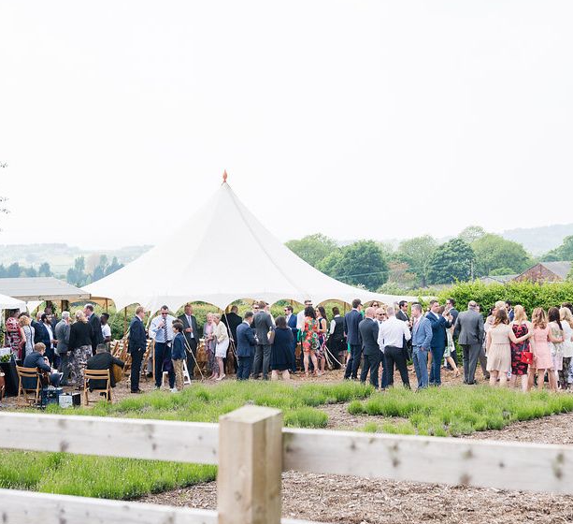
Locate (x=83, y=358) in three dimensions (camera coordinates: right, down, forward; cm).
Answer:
(-447, 214, 1634)

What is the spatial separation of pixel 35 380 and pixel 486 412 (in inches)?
294

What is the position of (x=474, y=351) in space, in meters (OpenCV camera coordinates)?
(3.68, 1.75, 14.52)

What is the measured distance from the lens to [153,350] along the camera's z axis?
16.9 metres

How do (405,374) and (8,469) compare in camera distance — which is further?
(405,374)

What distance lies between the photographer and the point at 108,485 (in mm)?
6110

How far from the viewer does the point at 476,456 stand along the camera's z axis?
2.22m

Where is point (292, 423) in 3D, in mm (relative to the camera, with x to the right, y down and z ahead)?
(69, 1987, 9130)

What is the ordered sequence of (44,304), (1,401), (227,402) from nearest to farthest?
(227,402), (1,401), (44,304)

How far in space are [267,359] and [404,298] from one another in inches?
267

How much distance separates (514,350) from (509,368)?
1.16 feet

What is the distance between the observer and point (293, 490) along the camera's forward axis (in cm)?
642

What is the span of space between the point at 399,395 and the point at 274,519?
9688 mm

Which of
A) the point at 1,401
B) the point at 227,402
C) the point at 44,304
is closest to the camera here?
the point at 227,402

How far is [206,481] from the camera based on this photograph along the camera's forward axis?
687 centimetres

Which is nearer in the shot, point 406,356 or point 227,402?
point 227,402

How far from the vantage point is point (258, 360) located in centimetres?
1679

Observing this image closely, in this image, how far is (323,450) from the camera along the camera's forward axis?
2.34 m

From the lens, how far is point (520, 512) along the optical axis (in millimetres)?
5605

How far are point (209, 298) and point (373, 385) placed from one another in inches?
248

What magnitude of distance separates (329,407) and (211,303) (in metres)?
7.62

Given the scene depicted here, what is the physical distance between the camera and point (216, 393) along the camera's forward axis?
41.2 ft

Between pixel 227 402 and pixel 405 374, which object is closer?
pixel 227 402
